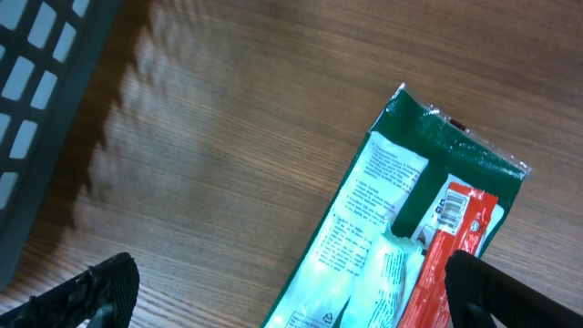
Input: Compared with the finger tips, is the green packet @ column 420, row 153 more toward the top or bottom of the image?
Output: The green packet @ column 420, row 153 is closer to the top edge than the finger tips.
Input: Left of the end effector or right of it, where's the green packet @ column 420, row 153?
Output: Easy: right.
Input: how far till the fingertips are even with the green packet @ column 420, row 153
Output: 15.4 cm in the pointing direction.
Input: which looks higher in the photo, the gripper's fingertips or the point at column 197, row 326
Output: In the photo, the gripper's fingertips appear higher than the point at column 197, row 326.
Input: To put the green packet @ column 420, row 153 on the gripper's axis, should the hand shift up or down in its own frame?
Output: Move down.
